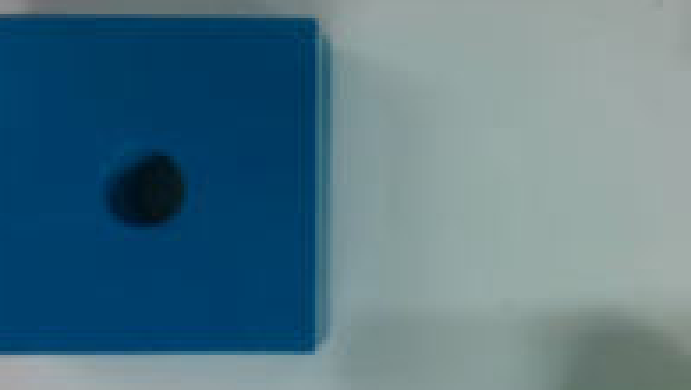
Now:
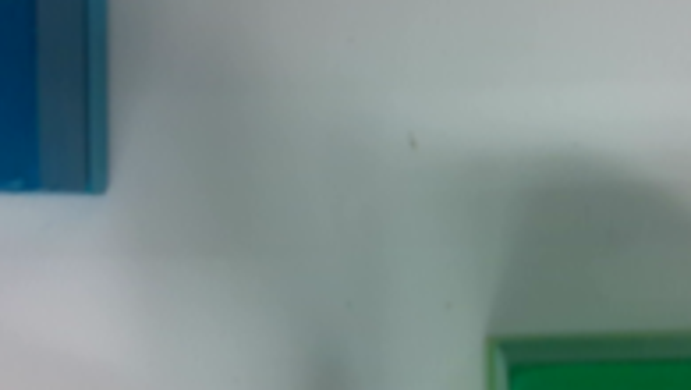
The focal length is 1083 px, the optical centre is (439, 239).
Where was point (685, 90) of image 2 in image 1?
[673, 274]
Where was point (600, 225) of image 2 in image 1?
[621, 355]
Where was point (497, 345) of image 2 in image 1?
out of view
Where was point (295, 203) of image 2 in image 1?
[437, 341]
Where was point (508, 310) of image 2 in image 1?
out of view
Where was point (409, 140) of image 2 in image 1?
[505, 303]
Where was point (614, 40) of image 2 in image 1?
[630, 244]
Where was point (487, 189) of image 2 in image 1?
[552, 333]
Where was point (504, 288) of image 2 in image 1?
out of view
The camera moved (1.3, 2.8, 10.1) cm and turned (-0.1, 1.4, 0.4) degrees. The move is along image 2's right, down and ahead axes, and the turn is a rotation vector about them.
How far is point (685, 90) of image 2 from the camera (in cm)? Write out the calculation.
Same point in image 1: (673, 274)
Lens distortion: small
With the camera's turn undone = (673, 274) rotated by (0.1, -1.4, -0.4) degrees = (646, 270)
Parallax in y = 270 - 90 = 180 px
Pixels from centre = 270 - 239 = 31 px
Depth = (focal length * move down - pixels from centre * move ahead) / parallax = (1083 * 2.8 - 31 * 10.1) / 180 = (3032.4 - 313.1) / 180 = 2719.3 / 180 = 15.1 cm
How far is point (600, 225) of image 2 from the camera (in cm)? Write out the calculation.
Same point in image 1: (621, 355)
Lens distortion: small
With the camera's turn undone = (621, 355) rotated by (0.1, -1.4, -0.4) degrees = (595, 351)
Parallax in y = 351 - 225 = 126 px
Pixels from centre = 351 - 239 = 112 px
Depth = (focal length * move down - pixels from centre * move ahead) / parallax = (1083 * 2.8 - 112 * 10.1) / 126 = (3032.4 - 1131.2) / 126 = 1901.2 / 126 = 15.1 cm
